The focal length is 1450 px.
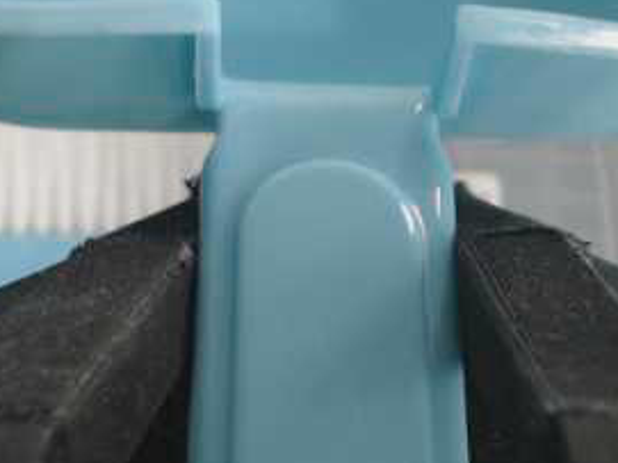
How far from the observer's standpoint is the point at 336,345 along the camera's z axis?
0.417 ft

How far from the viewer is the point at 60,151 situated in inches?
15.97

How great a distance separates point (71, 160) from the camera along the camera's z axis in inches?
15.95

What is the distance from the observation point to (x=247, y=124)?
13.8cm
